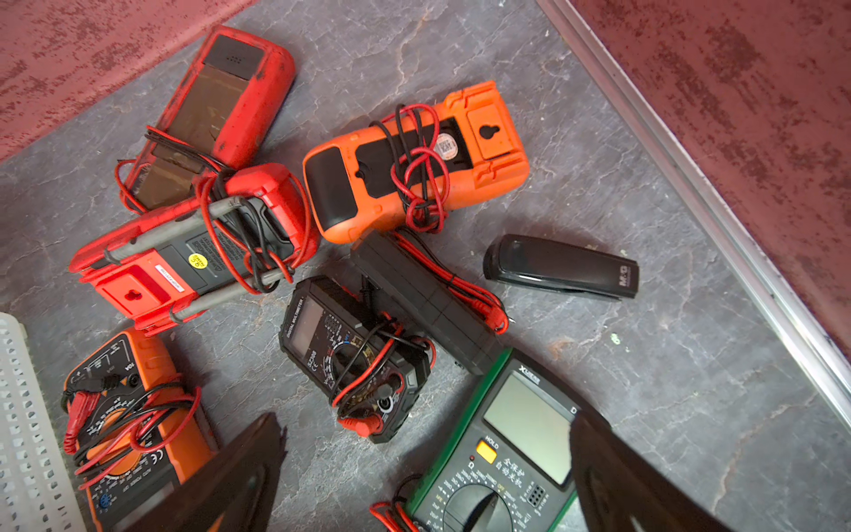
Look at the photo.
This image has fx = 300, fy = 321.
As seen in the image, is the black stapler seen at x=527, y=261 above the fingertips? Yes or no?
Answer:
Yes.
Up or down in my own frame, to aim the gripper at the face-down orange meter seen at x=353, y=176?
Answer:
Up.
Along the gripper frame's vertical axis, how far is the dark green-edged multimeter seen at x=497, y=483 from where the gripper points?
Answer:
Down 12.3 centimetres.
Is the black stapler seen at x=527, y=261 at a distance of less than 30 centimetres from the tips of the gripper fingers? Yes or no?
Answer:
Yes.
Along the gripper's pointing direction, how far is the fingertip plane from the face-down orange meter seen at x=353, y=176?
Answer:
16.1 centimetres.
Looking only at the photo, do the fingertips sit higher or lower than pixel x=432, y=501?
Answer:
Higher.
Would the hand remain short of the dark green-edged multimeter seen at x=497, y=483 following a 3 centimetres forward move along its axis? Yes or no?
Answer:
Yes.
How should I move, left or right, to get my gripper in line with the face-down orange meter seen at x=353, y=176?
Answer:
Left.
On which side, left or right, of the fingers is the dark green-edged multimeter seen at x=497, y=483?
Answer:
Right.
